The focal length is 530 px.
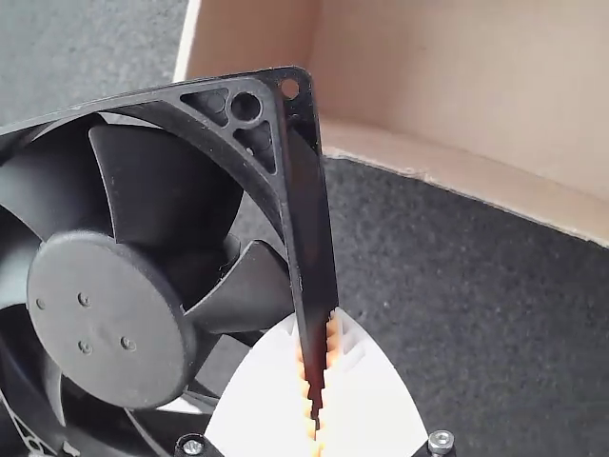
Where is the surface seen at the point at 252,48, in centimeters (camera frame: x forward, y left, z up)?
(19.4, 2.3, 7.6)

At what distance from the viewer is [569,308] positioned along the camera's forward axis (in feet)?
0.700

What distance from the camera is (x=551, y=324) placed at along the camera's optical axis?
0.219 m

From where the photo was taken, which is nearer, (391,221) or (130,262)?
(130,262)

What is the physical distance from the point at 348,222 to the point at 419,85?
75 millimetres

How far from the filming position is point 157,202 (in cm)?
13.4

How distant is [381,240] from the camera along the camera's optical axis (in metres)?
0.249

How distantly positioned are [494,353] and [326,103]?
14.5 centimetres

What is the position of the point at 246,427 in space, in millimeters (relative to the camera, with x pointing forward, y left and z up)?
(104, 14, -40)

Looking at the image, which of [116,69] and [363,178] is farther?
[116,69]

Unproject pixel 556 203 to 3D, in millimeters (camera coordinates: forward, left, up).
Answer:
(154, -80, 12)

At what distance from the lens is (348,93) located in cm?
23.7

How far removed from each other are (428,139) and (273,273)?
4.81 inches

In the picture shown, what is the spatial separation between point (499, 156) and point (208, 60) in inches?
5.01

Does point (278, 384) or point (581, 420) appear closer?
point (278, 384)

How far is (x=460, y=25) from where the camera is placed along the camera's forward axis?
0.679 ft

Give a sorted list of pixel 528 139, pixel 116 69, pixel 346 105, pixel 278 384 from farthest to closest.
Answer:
pixel 116 69 → pixel 346 105 → pixel 528 139 → pixel 278 384

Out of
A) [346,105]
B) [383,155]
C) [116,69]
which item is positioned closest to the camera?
[383,155]

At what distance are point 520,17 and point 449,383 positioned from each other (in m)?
0.180

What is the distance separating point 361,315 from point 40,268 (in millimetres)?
166

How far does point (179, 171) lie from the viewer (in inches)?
5.29

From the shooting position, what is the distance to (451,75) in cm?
21.5

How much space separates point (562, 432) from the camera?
0.736ft
